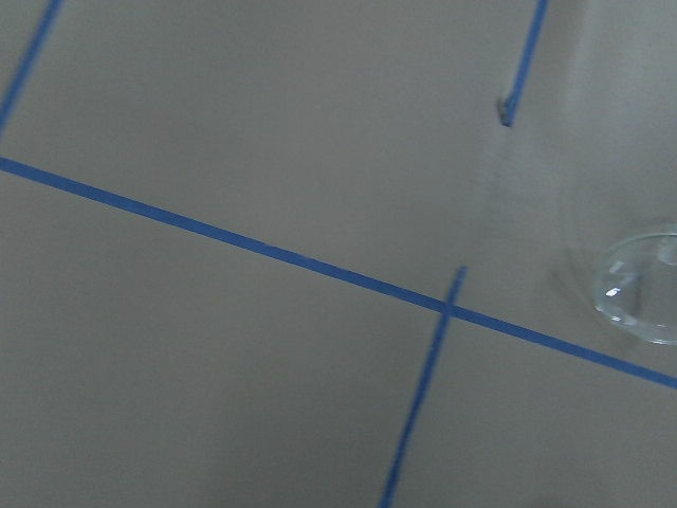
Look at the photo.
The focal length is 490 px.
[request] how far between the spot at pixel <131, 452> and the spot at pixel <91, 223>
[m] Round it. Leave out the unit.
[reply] 0.18
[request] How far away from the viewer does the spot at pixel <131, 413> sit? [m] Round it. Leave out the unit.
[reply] 0.39
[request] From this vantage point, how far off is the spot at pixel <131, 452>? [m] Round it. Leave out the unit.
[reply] 0.38
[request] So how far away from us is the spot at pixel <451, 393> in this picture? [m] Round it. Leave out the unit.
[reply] 0.43
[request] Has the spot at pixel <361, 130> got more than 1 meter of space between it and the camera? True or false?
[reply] False
